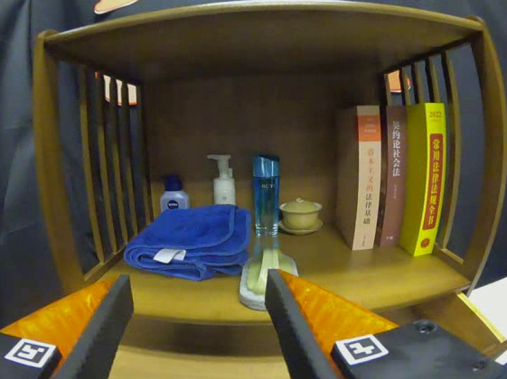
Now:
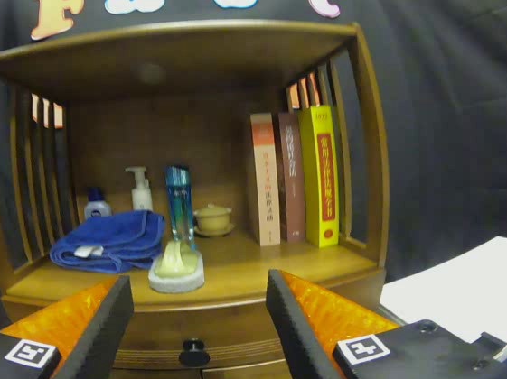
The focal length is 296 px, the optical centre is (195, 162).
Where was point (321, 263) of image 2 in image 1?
[412, 276]
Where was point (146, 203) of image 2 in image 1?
[229, 195]
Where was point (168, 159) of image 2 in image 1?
[255, 146]
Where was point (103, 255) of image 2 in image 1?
[186, 260]
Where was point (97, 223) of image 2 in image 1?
[177, 220]
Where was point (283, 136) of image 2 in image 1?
[390, 133]
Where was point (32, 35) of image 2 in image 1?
[96, 10]
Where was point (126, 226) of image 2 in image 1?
[212, 226]
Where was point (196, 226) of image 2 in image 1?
[281, 222]
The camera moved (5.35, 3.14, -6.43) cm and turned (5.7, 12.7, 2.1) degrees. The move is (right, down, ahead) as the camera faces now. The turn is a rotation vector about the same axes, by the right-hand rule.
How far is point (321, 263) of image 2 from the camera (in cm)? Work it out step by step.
In image 1: (412, 276)
Lens distortion: too large to triangulate
Estimated depth ≈ 40.9 cm
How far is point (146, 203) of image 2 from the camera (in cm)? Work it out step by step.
In image 1: (229, 195)
Lens distortion: too large to triangulate
Estimated depth ≈ 67.4 cm
